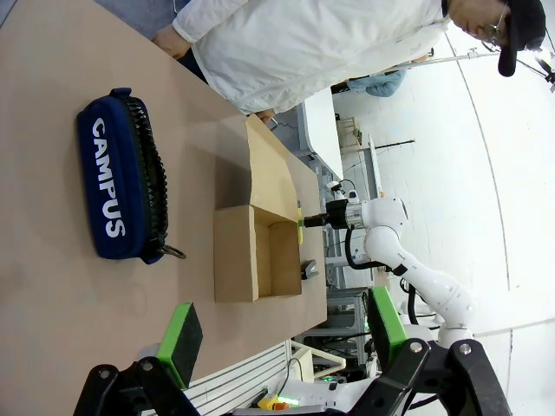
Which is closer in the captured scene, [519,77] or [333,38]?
[333,38]

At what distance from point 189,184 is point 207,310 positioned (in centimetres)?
23.6

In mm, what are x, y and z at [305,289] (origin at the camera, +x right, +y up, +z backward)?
(88, -250, -1010)

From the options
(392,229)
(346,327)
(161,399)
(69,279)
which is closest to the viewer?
(161,399)

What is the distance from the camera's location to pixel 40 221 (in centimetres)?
29.1

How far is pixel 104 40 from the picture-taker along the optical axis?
1.275ft

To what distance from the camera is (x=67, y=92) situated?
0.333 metres

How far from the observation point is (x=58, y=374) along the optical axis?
0.270m

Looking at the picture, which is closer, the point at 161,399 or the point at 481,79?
the point at 161,399

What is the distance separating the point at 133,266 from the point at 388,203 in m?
0.715

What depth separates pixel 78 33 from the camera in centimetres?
34.1

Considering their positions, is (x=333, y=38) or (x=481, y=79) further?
(x=481, y=79)

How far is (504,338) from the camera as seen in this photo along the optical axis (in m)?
3.043

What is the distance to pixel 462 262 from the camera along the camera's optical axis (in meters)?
3.543

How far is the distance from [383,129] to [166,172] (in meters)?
4.415

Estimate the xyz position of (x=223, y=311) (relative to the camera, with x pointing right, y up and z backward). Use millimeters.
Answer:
(-110, -195, -596)

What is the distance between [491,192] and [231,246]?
4.126 m

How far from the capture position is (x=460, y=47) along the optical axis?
3848mm

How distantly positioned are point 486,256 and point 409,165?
5.391ft

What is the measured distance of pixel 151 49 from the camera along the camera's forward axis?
489 mm

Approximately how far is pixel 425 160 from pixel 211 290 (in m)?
4.157

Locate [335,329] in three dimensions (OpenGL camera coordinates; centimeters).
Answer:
(49.0, -101.7, -258.3)

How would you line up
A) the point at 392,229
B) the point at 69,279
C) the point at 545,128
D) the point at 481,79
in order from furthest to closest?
the point at 481,79 → the point at 545,128 → the point at 392,229 → the point at 69,279
